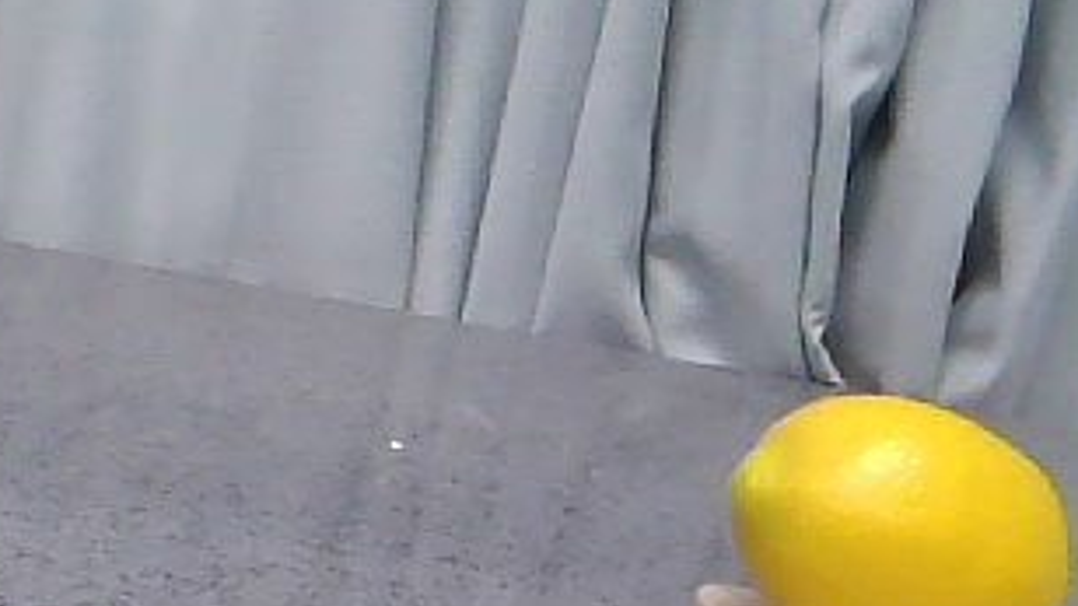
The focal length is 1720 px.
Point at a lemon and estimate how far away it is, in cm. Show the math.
Pixel: (897, 527)
Edge pixels: (733, 530), (1069, 530)
Apparent size = 1069 - 733 = 336 px
Physical size ~ 7.9 cm
Distance from the camera = focal length * physical size / apparent size = 1720 * 7.9 / 336 = 40.4 cm
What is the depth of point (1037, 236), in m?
0.786
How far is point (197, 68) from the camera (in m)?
0.750
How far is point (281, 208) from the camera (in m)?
0.766
